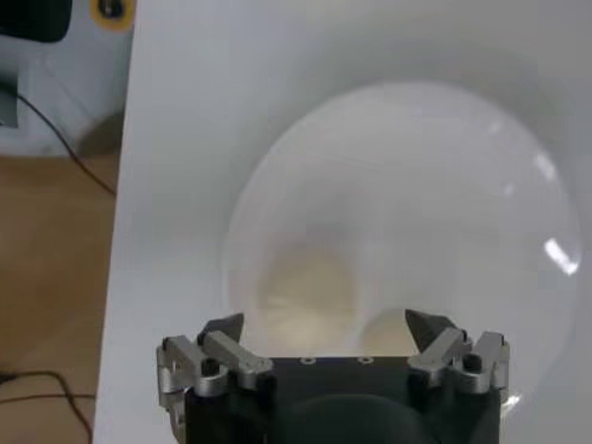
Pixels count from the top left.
Input: Let me know the depth of the spot at pixel column 65, row 111.
Output: approximately 79.4 cm
Input: Q: distance between the spot at pixel column 45, row 233 and the spot at pixel column 491, row 361?
Output: approximately 116.0 cm
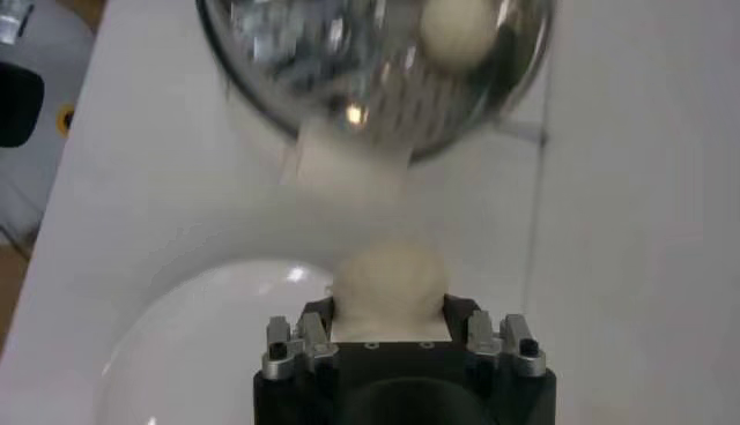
Input: Let me know the depth of the spot at pixel column 546, row 35.
Output: approximately 33.9 cm
Input: Q: distance between the spot at pixel column 327, row 366 and the spot at pixel column 715, row 333?
Output: approximately 83.1 cm
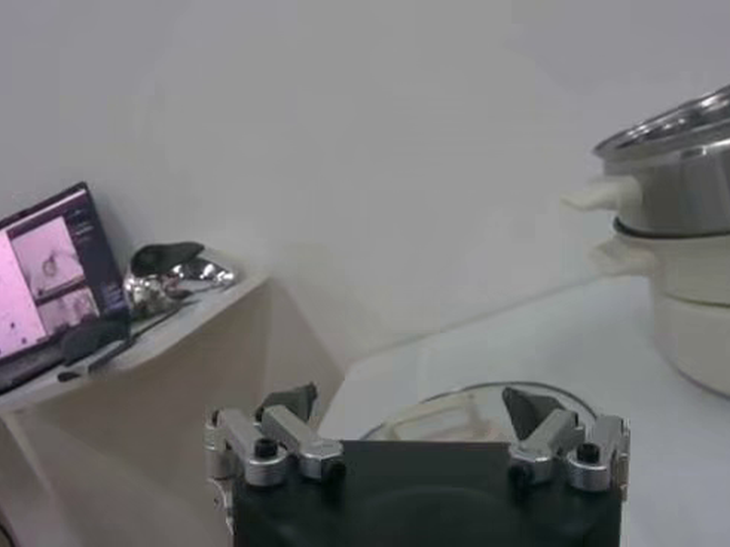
Input: Let me know the depth of the spot at pixel column 544, row 327.
Output: approximately 65.2 cm
Input: Q: distance between the spot at pixel column 519, row 207 and the spot at pixel column 605, row 375?
Output: approximately 32.4 cm
